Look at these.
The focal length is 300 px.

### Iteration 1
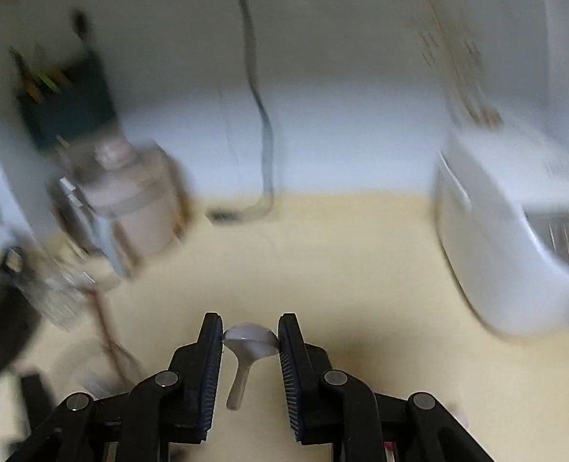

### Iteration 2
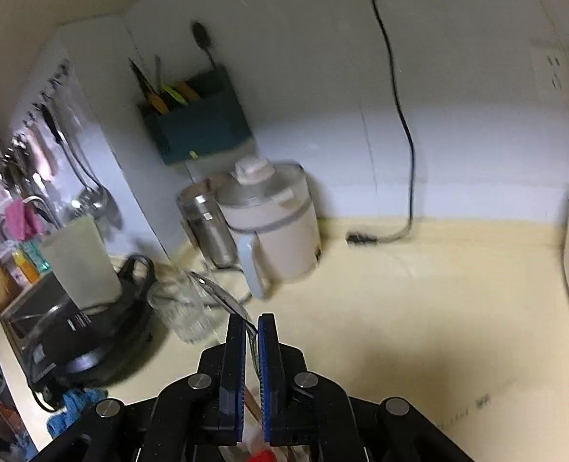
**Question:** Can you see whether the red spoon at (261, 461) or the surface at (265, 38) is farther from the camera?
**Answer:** It's the surface at (265, 38).

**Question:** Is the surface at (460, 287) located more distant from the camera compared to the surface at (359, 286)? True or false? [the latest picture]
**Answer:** False.

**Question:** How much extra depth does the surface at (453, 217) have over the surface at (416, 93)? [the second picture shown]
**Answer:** The surface at (453, 217) is 8.9 cm farther back.

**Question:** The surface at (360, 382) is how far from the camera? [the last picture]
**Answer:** 34.8 cm.

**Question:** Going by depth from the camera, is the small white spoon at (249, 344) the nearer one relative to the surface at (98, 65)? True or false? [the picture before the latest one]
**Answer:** True.

